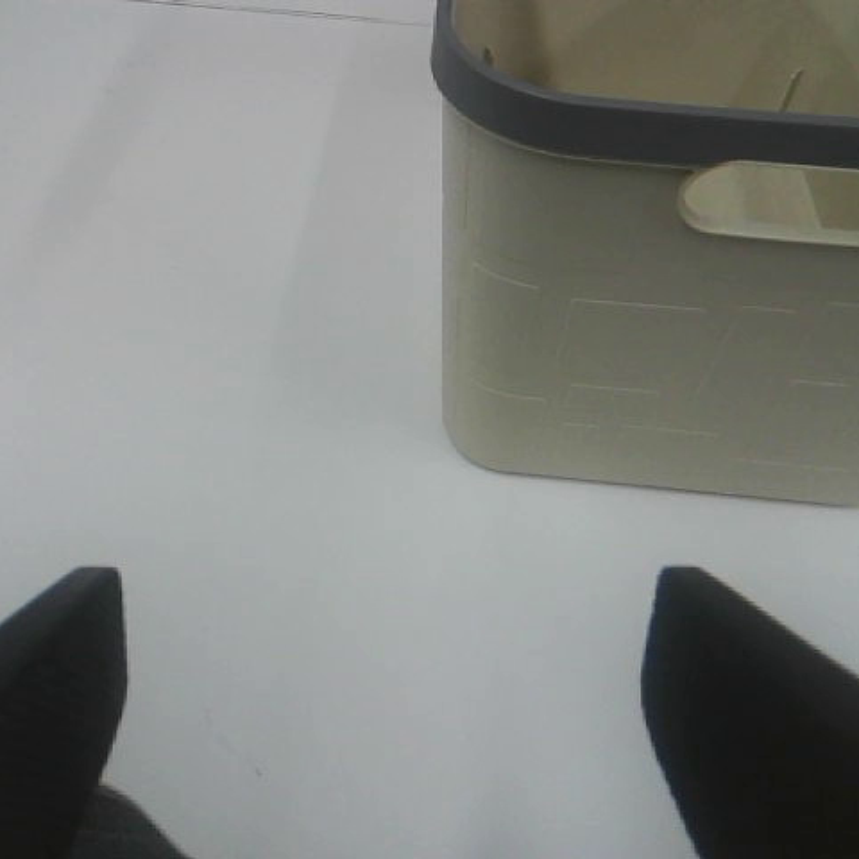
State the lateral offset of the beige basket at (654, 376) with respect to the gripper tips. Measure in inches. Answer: Right 4.2 in.
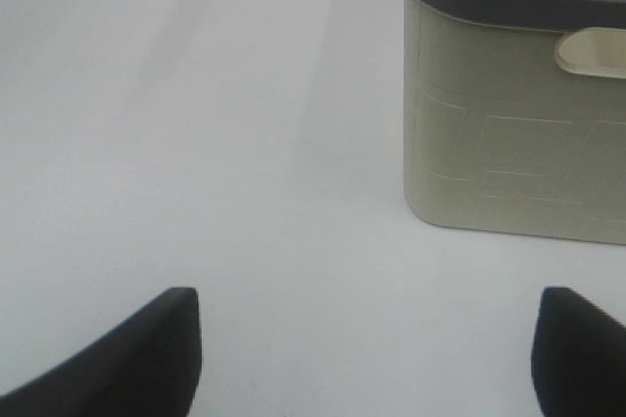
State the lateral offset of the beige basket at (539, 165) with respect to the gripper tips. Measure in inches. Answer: Right 4.2 in.
